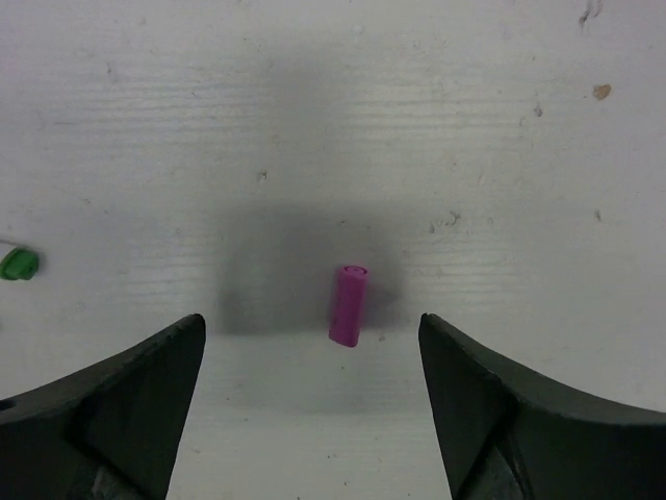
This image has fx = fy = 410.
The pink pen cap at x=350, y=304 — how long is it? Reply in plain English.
My estimate is 3.3 centimeters.
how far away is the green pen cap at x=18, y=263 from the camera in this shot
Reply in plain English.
Around 14.7 centimeters.
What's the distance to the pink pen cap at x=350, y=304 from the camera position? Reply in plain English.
15.9 centimeters, roughly.
